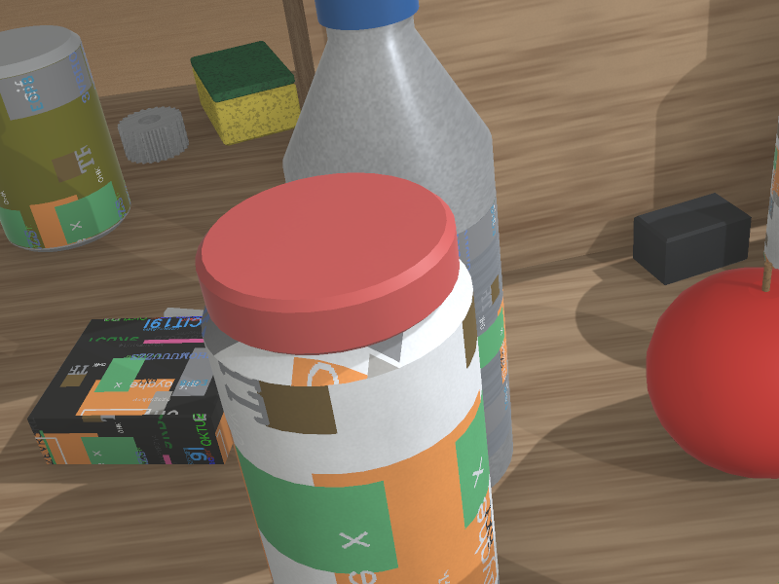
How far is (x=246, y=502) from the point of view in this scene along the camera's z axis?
36.5 centimetres

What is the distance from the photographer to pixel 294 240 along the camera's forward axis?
226mm

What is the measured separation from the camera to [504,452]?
357 millimetres

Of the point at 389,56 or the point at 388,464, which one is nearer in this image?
the point at 388,464

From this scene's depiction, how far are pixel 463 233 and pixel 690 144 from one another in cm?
21.0

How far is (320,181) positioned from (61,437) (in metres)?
0.20

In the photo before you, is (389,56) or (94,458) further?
(94,458)

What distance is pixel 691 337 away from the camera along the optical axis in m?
0.32

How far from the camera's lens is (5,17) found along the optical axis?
14.855ft

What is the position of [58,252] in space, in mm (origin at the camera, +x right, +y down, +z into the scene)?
(-189, -23, 549)

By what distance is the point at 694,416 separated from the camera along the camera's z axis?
1.043 ft

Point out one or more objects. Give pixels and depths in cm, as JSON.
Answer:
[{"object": "block", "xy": [690, 237], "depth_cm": 43.8}, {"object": "sponge", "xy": [246, 91], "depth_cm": 62.9}]

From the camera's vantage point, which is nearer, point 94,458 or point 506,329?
point 94,458

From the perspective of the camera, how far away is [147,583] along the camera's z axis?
338 millimetres

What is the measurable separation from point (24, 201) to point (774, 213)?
38.6cm

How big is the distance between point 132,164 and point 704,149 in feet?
1.21

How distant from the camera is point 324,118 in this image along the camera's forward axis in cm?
28.3

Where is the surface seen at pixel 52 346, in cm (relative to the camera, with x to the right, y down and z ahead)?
(-16.5, 2.7, 47.0)
